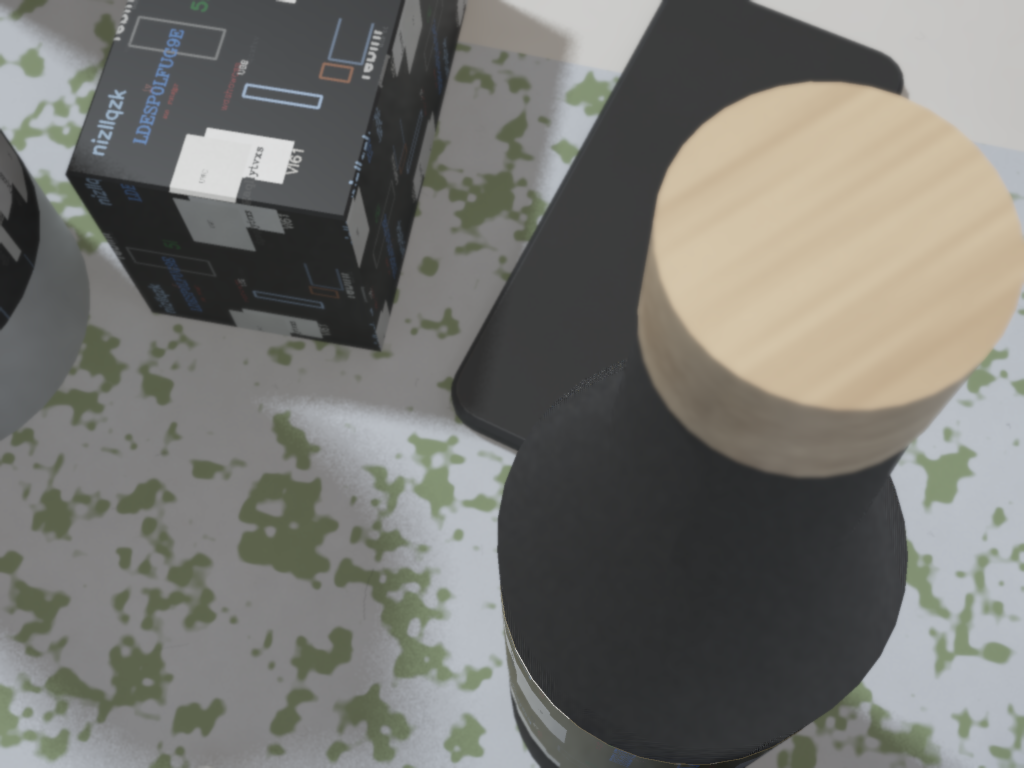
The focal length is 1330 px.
viewer distance to the bottle at (752, 434)	112mm.
range to the point at (812, 573)	154mm.
camera range to the point at (547, 744)	260mm.
the point at (164, 35) distance from lens	305mm.
the point at (426, 30) vs the point at (527, 648) nearer camera	The point at (527, 648).
the bottle at (752, 434) / the point at (164, 35) distance	233mm.
lens-to-point at (271, 660) distance	326mm.
